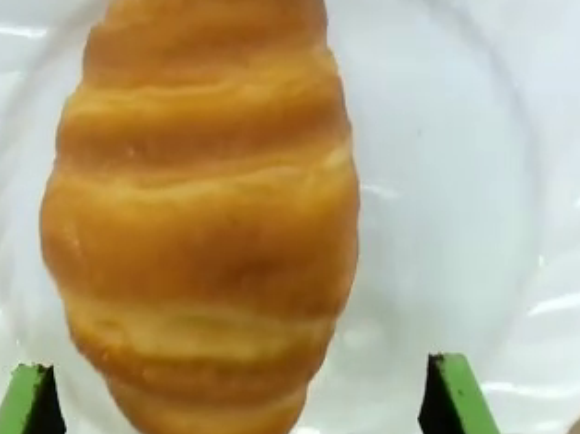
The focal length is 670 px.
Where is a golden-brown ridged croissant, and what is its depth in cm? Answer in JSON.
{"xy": [205, 163], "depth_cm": 12.5}
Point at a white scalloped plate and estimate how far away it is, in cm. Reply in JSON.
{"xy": [505, 108], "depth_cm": 15.3}
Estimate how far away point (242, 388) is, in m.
0.138
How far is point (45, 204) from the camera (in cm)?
13.8
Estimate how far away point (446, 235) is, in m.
0.164
